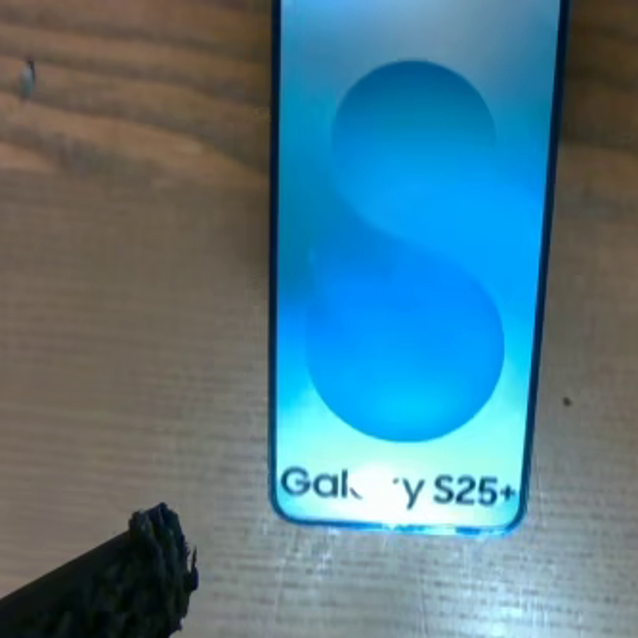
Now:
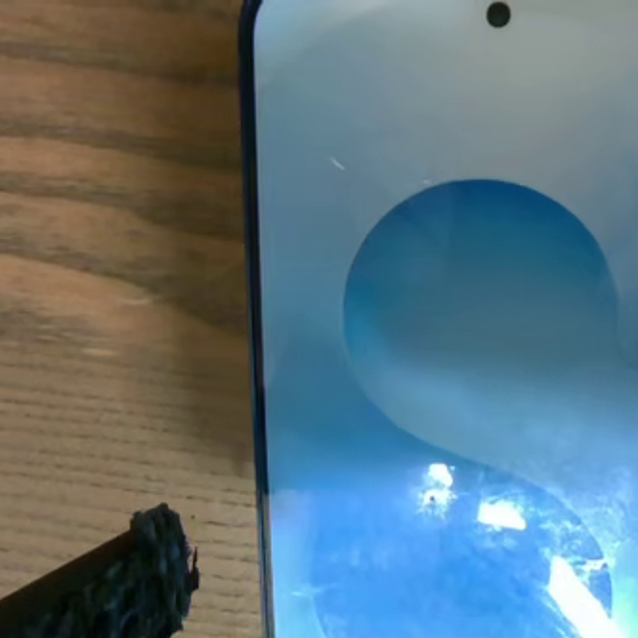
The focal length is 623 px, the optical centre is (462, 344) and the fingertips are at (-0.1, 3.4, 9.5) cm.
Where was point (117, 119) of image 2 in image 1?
[188, 29]
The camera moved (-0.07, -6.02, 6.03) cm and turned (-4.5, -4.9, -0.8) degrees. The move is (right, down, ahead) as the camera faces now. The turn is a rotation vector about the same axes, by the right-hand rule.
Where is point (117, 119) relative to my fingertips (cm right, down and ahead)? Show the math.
Match in image 1: (188, 29)
Lens distortion: small
Corrected for the turn = (188, 29) rotated by (4.5, 4.9, 0.8) degrees = (244, -27)
Shift in y = -27 − 119 = -146 px
Pixels from centre = -27 − 344 = -371 px
Depth = (focal length × move down − pixels from centre × move ahead) ÷ shift = (623 × (-6.02) − (-371) × 6.03) ÷ (-146) = (-3750.46 − (-2237.13)) ÷ (-146) = -1513.33 ÷ (-146) = 10.4 cm
Right of the camera = (x − centre x) × depth ÷ focal length = (117 − 462) × 10.4 ÷ 623 = -5.8 cm
Down from the camera = (y − centre y) × depth ÷ focal length = (119 − 344) × 10.4 ÷ 623 = -3.8 cm
Offset = (right, down, depth) − fingertips = (-5.8, -3.8, 10.4) − (-0.1, 3.4, 9.5) = (-5.7, -7.2, 0.9) cm
Would closing now pinch that exact spot? no
